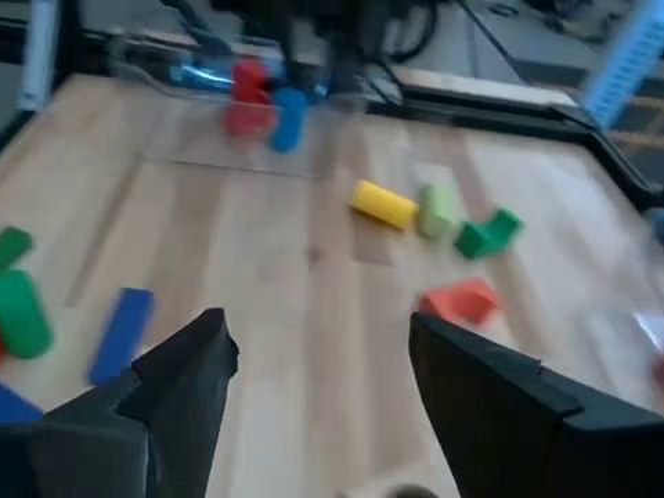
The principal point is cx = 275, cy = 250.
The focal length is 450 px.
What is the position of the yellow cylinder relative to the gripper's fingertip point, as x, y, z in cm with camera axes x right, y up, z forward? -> (8.3, 6.7, 33.9)
